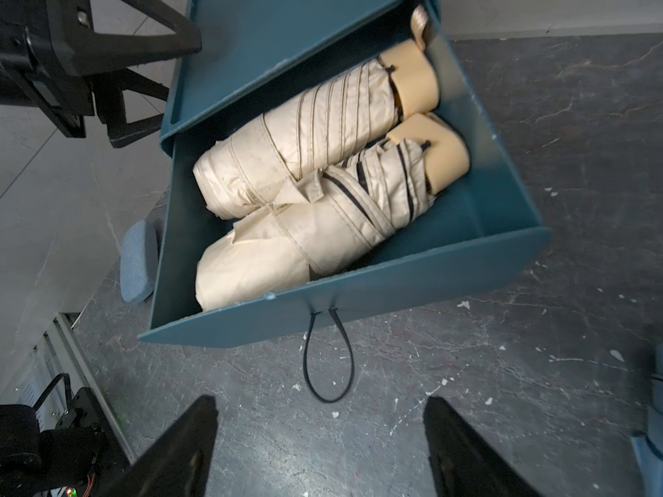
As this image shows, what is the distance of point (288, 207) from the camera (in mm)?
151

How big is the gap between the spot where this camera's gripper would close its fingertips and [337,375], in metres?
0.223

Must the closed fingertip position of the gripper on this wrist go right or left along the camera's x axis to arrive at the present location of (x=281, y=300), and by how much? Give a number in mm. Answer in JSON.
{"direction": "left", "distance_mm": 20}

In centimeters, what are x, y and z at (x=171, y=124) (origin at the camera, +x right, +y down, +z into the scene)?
(-11.1, -8.0, 18.9)

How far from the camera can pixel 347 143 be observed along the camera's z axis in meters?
0.179

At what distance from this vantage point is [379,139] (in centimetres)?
18.7

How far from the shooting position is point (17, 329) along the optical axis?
0.511 m

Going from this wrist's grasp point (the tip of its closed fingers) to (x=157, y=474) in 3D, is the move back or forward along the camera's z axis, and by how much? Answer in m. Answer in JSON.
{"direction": "back", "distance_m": 0.034}

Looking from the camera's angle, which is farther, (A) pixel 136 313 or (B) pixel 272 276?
(A) pixel 136 313

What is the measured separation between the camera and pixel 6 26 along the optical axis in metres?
0.134

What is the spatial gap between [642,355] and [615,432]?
6.0cm

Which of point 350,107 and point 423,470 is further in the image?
point 423,470

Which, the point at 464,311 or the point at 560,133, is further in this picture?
the point at 560,133

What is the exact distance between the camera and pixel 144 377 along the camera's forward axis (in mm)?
403

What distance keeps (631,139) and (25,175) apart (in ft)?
2.766

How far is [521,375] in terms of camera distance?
0.811 feet

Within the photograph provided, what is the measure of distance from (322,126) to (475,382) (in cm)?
24.5

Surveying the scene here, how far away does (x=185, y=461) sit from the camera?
0.238 feet

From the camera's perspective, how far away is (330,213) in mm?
142

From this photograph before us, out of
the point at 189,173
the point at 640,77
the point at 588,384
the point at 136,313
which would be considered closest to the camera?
the point at 189,173

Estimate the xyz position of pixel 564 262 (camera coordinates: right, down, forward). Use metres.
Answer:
(0.219, 0.012, 0.269)

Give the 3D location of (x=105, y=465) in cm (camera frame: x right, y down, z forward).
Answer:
(-30.0, 26.8, 35.9)

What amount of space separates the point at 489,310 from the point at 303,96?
0.807 ft

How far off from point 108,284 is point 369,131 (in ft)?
1.945

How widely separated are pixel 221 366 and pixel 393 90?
13.86 inches

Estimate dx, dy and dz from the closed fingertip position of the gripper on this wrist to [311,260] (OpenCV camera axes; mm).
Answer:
(-9, -45, 50)

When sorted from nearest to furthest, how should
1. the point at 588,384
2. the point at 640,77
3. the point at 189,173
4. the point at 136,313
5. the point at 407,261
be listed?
1. the point at 407,261
2. the point at 189,173
3. the point at 588,384
4. the point at 640,77
5. the point at 136,313
